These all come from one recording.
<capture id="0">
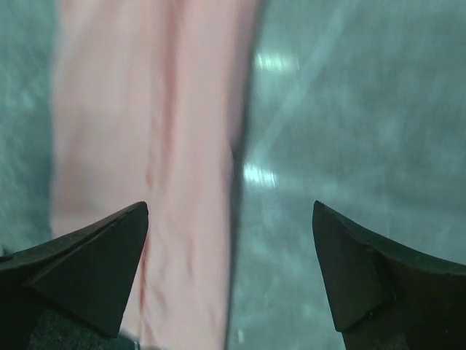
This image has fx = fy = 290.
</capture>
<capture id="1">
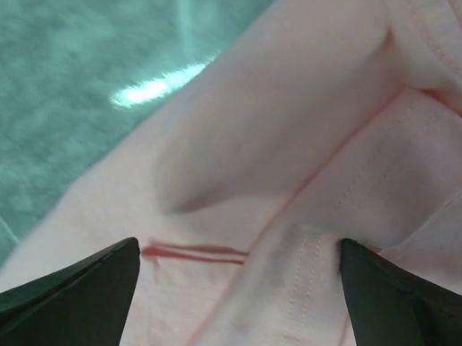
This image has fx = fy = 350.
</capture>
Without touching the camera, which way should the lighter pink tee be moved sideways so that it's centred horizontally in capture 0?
Right
